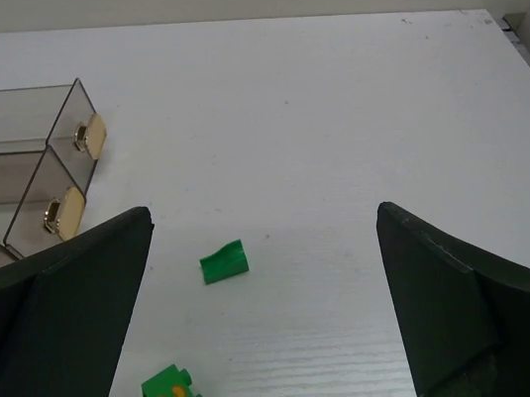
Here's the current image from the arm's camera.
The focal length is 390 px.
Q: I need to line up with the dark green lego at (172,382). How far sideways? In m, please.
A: 0.050m to the left.
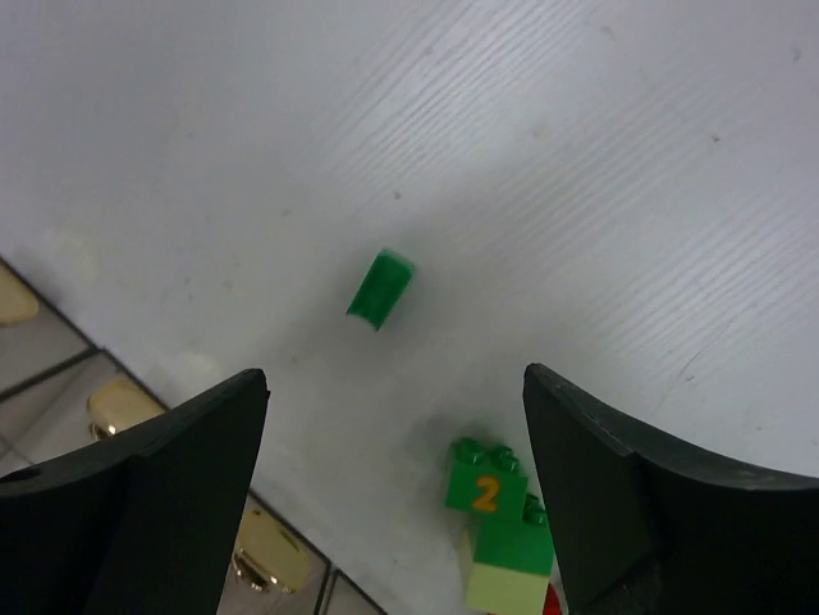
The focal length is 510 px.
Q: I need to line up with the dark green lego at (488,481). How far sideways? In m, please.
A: 0.036m to the right.
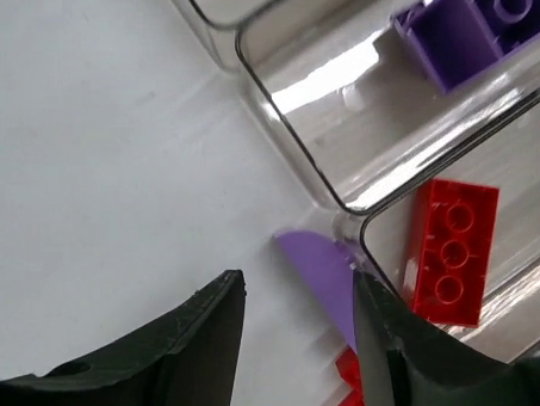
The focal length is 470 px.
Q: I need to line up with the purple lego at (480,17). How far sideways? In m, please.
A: 0.065m to the right.
